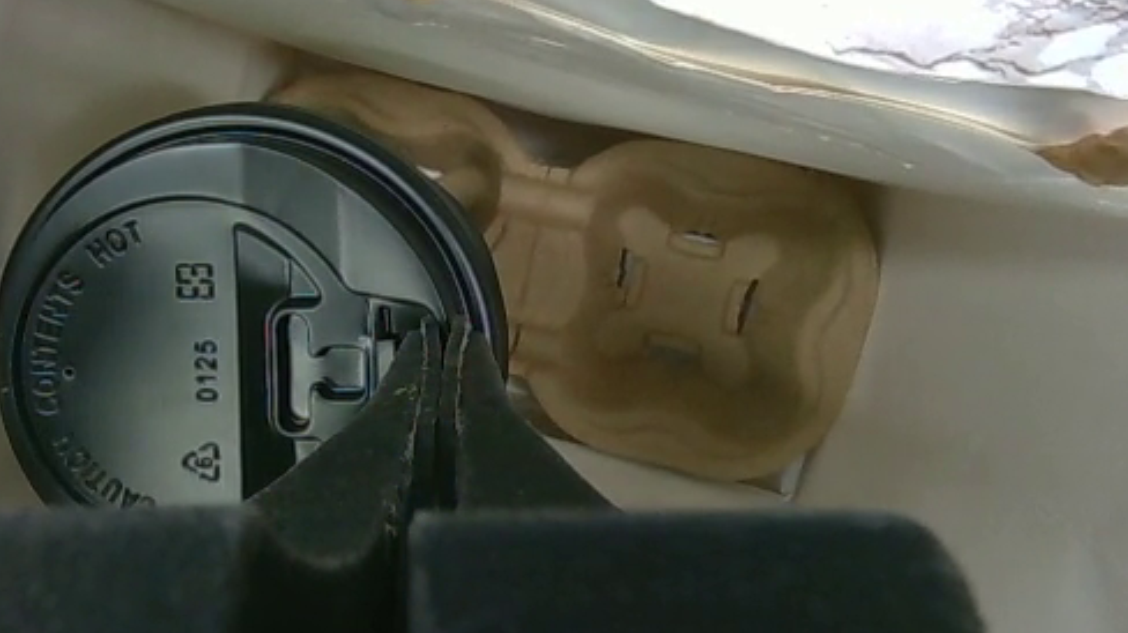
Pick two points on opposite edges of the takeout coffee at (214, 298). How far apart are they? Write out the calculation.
Actual span ≈ 8.1 cm
Edges: (8, 426), (409, 178)
Span in pixels = √((409 − 8)² + (426 − 178)²) = 471 px
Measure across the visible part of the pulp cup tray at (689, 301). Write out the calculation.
Actual span ≈ 9.0 cm
Edges: (528, 393), (585, 136)
Span in pixels = √((585 − 528)² + (393 − 136)²) = 263 px
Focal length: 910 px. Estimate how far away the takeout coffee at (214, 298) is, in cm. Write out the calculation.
Distance = focal length × actual span ÷ span in pixels = 910 × 8.1 ÷ 471 = 15.6 cm
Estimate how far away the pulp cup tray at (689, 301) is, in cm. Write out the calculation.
Distance = focal length × actual span ÷ span in pixels = 910 × 9.0 ÷ 263 = 31.1 cm
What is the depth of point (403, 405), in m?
0.11
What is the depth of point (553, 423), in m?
0.31
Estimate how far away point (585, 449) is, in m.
0.31
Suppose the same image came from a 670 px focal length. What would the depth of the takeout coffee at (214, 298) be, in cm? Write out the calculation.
Distance = focal length × actual span ÷ span in pixels = 670 × 8.1 ÷ 471 = 11.5 cm
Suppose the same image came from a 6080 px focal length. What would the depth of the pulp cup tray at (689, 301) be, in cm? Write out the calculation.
Distance = focal length × actual span ÷ span in pixels = 6080 × 9.0 ÷ 263 = 208.1 cm
